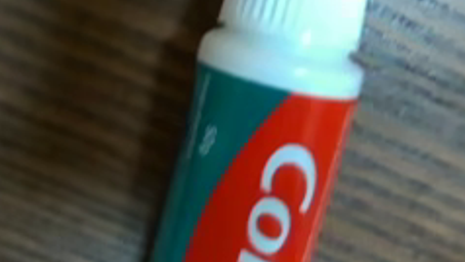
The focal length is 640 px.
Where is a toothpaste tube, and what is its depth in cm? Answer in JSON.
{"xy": [278, 83], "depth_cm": 7.5}
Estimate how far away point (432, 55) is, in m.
0.094
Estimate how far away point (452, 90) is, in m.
0.096
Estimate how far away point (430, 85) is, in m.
0.095
